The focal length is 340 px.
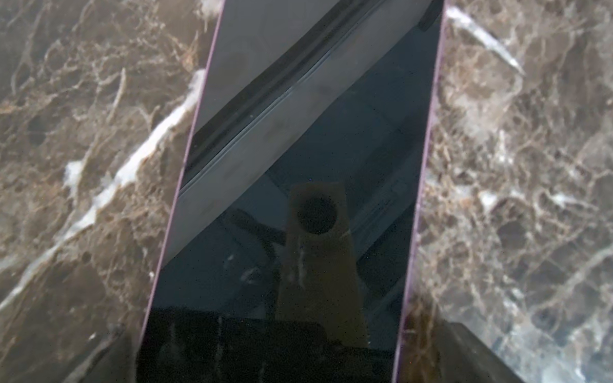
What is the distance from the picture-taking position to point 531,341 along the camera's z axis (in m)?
0.11

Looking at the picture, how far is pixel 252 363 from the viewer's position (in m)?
0.11

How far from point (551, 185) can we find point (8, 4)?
0.649ft

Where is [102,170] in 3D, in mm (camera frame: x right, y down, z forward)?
(-69, -7, 112)

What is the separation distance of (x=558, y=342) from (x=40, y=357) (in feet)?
0.50

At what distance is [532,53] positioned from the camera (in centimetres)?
11.3

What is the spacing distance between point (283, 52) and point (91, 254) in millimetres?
88

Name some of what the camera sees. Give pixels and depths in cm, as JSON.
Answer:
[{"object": "phone", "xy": [319, 136], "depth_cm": 11.1}]

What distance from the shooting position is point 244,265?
108 mm

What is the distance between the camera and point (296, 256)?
0.11 m

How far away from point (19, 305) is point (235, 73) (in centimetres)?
9.8

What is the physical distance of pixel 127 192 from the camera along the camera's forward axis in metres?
0.11

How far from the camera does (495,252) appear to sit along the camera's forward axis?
0.11 meters

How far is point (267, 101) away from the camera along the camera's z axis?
4.42 inches

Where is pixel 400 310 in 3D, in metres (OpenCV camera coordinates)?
(0.027, 0.032, 0.107)
